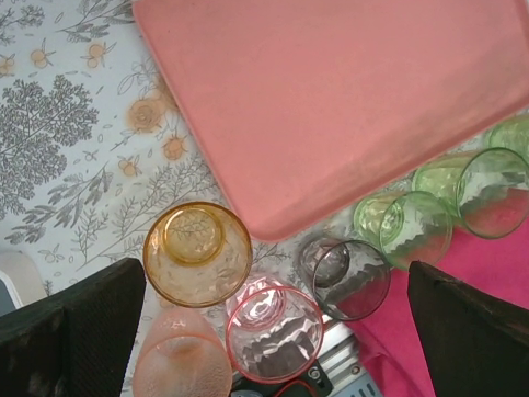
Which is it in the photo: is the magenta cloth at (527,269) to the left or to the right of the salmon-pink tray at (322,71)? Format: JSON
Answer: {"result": "right"}
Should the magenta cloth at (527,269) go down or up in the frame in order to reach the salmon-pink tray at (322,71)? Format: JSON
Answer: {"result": "up"}
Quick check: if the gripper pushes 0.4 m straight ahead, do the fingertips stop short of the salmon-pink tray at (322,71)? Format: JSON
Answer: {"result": false}
